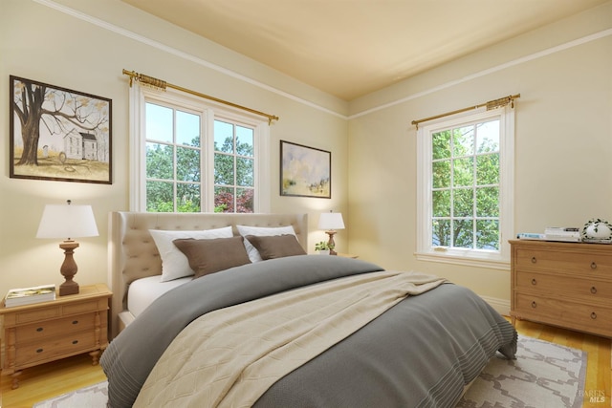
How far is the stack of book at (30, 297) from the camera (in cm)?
188.8
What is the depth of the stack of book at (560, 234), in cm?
254.1
